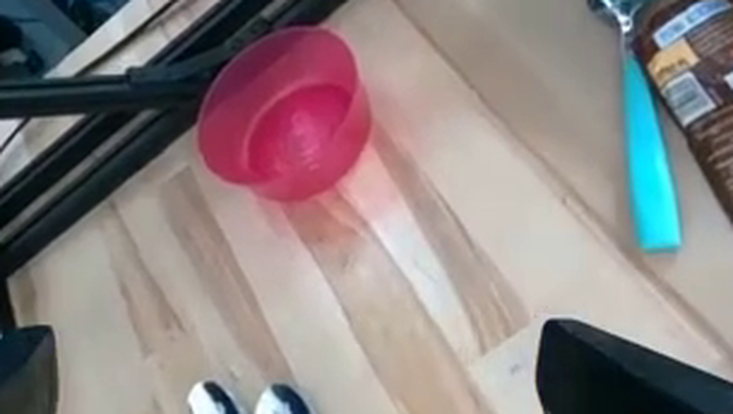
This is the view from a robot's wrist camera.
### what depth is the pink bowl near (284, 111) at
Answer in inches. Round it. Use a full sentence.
The pink bowl near (284, 111) lies at roughly 22 inches from the camera.

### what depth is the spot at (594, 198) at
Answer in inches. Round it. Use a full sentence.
The spot at (594, 198) lies at roughly 17 inches from the camera.

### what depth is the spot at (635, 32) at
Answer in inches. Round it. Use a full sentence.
The spot at (635, 32) lies at roughly 18 inches from the camera.

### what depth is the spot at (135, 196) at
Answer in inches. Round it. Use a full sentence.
The spot at (135, 196) lies at roughly 23 inches from the camera.

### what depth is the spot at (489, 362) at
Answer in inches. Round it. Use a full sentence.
The spot at (489, 362) lies at roughly 16 inches from the camera.

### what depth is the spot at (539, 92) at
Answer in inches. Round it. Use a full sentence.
The spot at (539, 92) lies at roughly 19 inches from the camera.

